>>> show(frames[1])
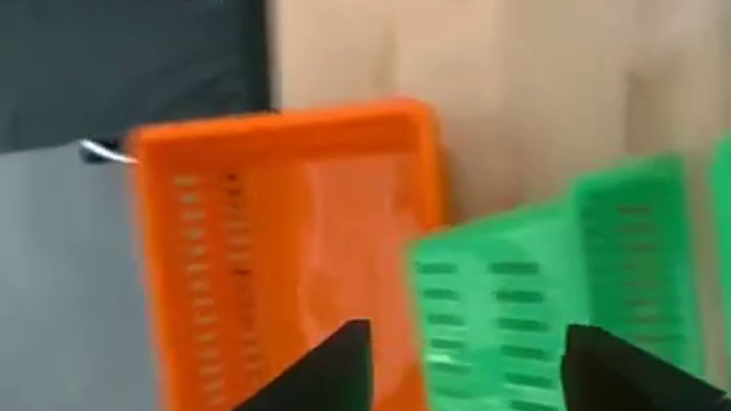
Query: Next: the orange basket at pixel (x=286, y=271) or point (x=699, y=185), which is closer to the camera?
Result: point (x=699, y=185)
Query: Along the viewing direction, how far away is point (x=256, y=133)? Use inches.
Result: 8.1
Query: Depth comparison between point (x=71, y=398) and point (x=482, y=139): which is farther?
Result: point (x=71, y=398)
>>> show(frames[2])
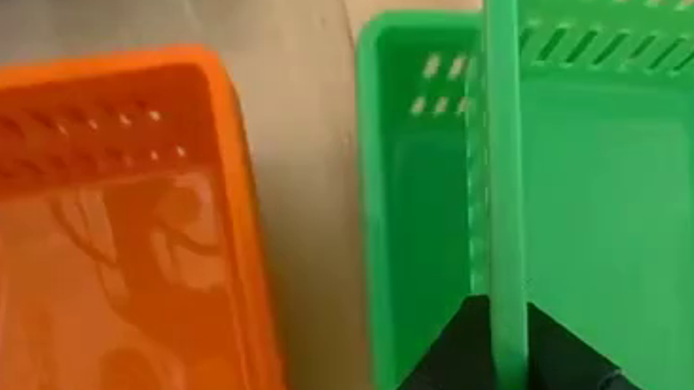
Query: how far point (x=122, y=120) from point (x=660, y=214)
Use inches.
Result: 5.7
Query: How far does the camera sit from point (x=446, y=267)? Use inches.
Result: 8.0
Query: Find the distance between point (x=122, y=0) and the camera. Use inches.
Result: 8.4
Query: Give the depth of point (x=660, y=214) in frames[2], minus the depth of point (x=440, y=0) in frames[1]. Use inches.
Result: -3.4
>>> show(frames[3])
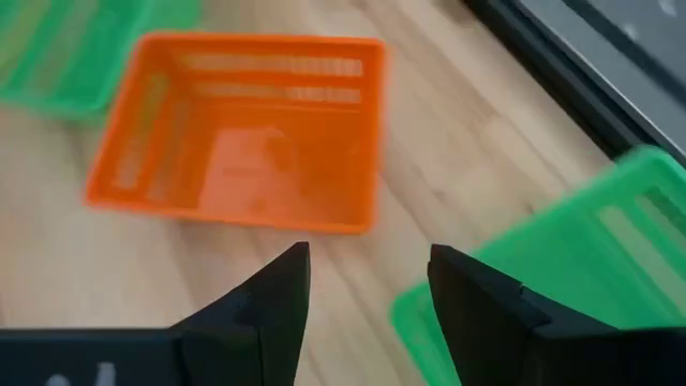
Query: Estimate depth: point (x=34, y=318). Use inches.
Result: 8.7
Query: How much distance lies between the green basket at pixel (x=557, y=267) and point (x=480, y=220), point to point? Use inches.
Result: 2.0
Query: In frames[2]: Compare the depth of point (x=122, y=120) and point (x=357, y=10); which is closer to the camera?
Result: point (x=122, y=120)
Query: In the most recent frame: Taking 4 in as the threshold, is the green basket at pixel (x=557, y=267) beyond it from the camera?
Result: Yes.
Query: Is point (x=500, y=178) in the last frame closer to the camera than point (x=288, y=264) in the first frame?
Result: Yes.
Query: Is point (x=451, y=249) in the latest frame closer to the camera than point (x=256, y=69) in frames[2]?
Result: Yes.
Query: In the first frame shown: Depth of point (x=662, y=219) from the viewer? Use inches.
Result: 7.7
